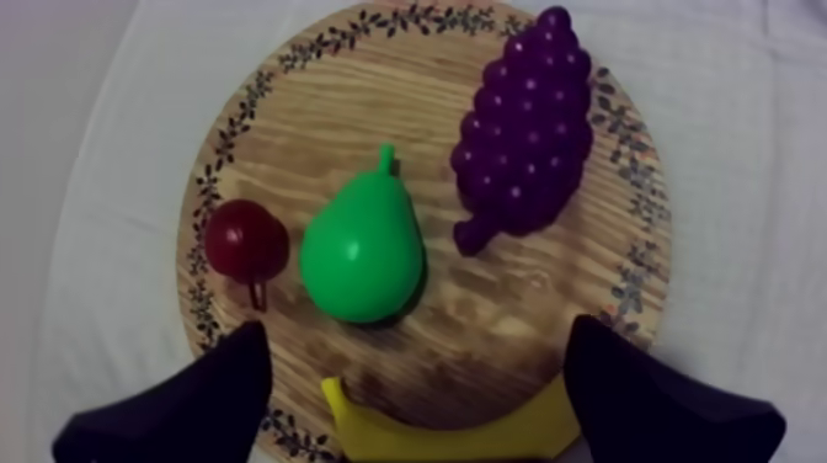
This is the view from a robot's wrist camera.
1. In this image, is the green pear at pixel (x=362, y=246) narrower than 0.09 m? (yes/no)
yes
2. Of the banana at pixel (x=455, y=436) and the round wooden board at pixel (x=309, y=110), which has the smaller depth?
the banana
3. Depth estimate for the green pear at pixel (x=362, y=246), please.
23.5 cm
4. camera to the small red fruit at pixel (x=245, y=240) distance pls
27.5 cm
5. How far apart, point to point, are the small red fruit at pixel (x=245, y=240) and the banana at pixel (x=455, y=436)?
16.5 cm
